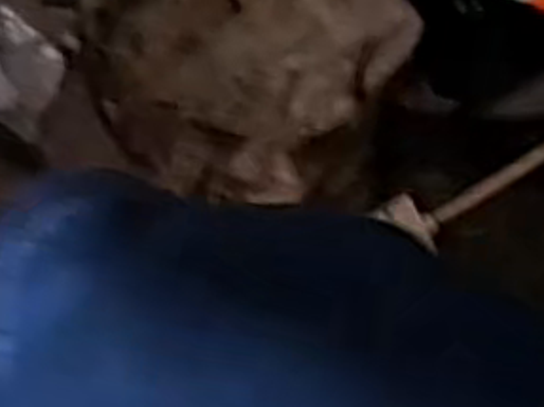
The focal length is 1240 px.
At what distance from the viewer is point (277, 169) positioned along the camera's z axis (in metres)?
0.70

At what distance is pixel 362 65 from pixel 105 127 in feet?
0.50

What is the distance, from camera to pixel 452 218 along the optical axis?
72.8 cm

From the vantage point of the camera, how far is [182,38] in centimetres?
68.9

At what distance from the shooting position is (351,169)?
69.3 centimetres

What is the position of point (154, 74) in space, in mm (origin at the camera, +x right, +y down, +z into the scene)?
(-67, -74, 704)

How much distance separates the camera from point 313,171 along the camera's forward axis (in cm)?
68.6

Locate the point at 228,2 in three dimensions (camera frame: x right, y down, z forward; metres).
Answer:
(-0.024, -0.109, 0.672)

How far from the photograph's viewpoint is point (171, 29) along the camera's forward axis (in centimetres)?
69.6

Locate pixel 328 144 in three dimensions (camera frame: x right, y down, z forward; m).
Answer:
(0.031, -0.033, 0.692)

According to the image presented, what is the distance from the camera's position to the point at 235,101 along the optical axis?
687 mm

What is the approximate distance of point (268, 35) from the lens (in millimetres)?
673

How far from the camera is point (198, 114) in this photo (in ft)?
2.28

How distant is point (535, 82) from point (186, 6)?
0.706 feet
